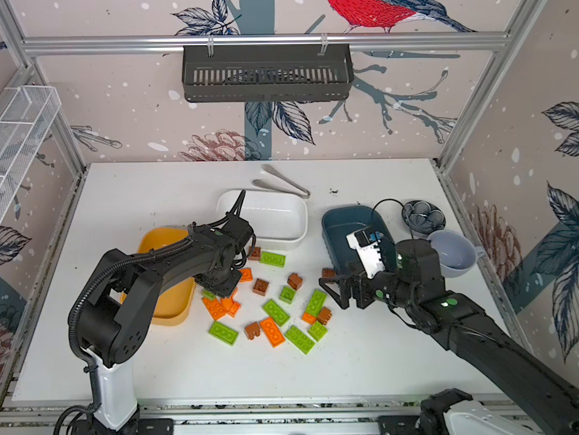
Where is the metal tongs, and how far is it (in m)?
(278, 181), 1.214 m
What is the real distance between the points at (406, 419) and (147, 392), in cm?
53.2
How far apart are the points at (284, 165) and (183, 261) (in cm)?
71.2
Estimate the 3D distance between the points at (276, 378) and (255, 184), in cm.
56.7
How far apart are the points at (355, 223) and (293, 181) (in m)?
0.244
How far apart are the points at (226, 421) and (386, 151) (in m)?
0.930
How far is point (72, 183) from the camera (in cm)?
127.4
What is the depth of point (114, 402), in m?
0.594
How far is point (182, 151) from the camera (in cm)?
126.6
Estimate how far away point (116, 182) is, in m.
1.223
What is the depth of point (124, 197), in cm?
116.9
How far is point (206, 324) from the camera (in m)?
0.899
